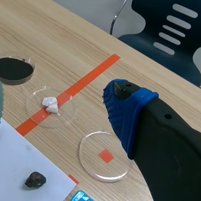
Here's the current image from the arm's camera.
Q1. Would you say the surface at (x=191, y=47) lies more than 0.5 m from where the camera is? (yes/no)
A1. Yes

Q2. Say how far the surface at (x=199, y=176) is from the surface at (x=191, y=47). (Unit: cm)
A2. 119.7 cm

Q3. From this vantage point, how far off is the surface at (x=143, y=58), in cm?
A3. 63.4 cm

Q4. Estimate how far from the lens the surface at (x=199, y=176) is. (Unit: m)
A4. 0.077 m

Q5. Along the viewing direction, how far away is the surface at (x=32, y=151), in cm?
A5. 38.9 cm

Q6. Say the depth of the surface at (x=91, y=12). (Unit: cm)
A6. 135.2 cm

